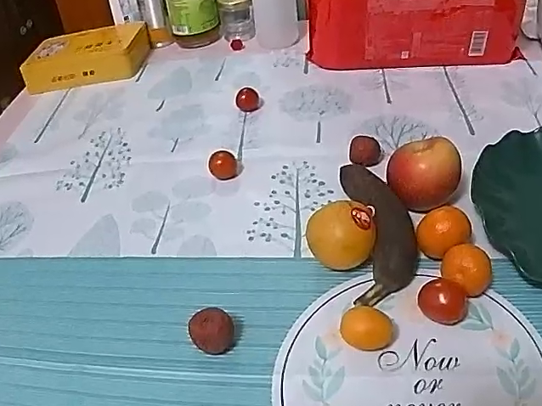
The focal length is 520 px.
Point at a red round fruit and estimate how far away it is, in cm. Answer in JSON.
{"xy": [442, 300], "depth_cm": 37.4}
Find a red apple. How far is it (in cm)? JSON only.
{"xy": [423, 173], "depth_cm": 43.0}
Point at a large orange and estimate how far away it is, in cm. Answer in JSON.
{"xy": [447, 227], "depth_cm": 40.1}
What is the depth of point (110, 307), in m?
0.410
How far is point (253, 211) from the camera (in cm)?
47.5
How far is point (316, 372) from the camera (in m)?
0.367
